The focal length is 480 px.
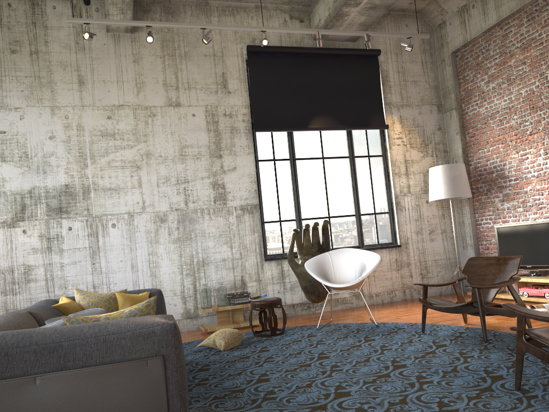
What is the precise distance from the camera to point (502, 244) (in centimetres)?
746

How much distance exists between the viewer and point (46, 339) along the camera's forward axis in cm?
226

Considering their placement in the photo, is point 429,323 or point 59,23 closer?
point 429,323

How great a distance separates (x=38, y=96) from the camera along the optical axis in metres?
6.94

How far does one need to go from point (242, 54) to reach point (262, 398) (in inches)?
235

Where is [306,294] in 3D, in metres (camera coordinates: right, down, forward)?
(0.50, 1.14, 7.41)

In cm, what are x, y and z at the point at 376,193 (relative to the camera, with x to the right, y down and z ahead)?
(183, -50, 852)

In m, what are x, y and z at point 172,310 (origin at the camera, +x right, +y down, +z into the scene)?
(-1.55, 1.35, 7.23)

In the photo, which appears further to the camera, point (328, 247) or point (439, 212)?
point (439, 212)

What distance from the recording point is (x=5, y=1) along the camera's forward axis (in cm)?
691

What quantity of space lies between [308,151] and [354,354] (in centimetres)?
433

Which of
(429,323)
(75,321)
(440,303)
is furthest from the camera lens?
(429,323)

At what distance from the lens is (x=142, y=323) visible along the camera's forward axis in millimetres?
2389

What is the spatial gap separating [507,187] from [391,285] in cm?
249

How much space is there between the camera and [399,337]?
5297 millimetres

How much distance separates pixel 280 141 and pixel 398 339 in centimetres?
409

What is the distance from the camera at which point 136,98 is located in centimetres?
734

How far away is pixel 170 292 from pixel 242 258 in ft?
4.08

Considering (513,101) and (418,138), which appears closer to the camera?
(513,101)

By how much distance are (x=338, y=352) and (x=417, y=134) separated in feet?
17.2

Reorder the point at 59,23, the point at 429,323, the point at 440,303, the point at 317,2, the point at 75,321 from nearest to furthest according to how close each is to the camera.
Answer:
the point at 75,321
the point at 440,303
the point at 429,323
the point at 59,23
the point at 317,2

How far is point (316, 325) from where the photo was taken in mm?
6595

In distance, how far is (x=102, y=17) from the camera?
23.9 feet
